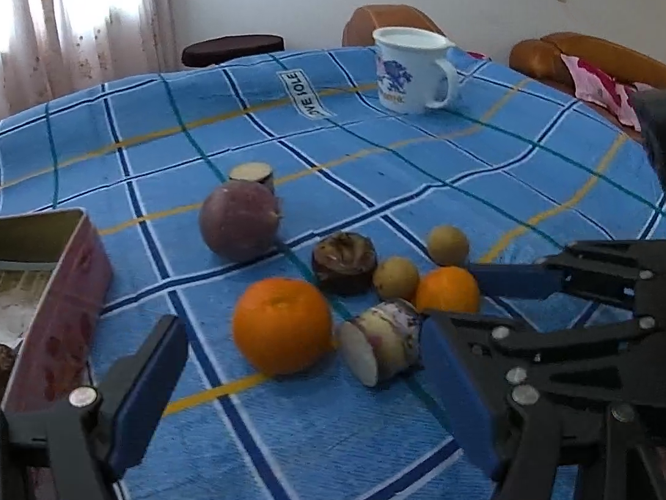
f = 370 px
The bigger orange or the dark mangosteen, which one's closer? The bigger orange.
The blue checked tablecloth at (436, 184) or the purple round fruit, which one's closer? The purple round fruit.
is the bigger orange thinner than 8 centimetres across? Yes.
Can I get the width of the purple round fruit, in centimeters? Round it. Approx. 5 centimetres.
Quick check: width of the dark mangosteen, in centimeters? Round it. Approx. 4 centimetres.
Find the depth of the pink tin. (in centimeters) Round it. Approx. 19 centimetres.
